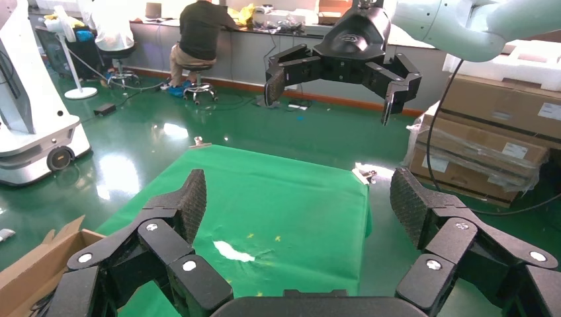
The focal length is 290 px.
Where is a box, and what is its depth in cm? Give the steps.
Pixel: (513, 109)
Opposite edges: (499, 133), (513, 82)
Apparent size = sqrt((513 - 499)**2 + (133 - 82)**2) = 53 px
Physical size ~ 29.8 cm
Depth = focal length * physical size / apparent size = 290 * 29.8 / 53 = 163.1 cm
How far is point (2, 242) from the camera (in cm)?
158.3
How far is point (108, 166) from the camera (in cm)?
222.7
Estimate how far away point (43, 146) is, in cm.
201.9
